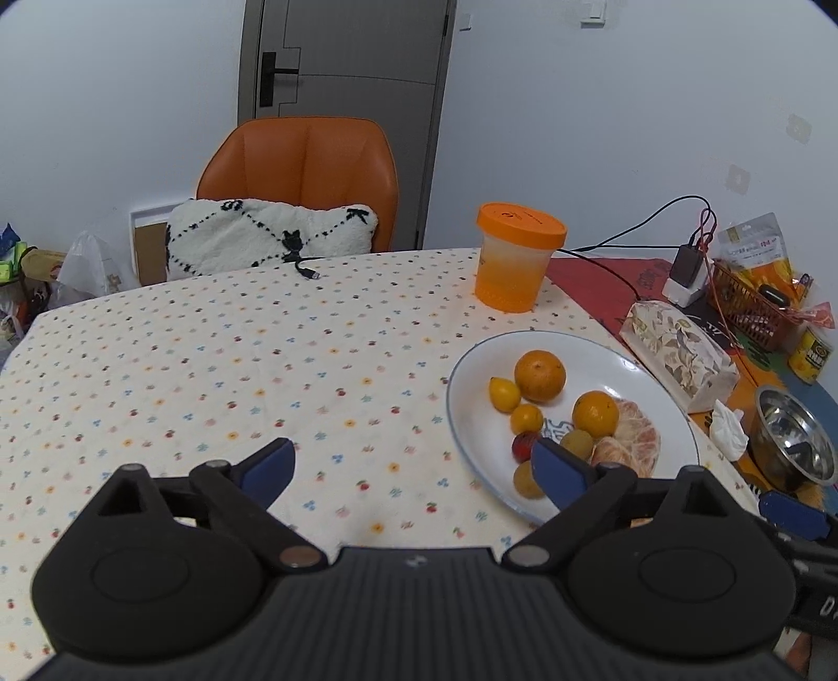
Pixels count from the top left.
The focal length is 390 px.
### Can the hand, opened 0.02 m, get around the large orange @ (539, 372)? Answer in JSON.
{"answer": false}

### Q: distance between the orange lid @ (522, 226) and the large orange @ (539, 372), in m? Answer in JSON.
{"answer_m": 0.167}

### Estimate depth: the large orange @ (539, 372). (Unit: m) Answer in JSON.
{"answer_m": 0.294}

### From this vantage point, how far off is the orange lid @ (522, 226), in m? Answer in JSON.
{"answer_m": 0.376}

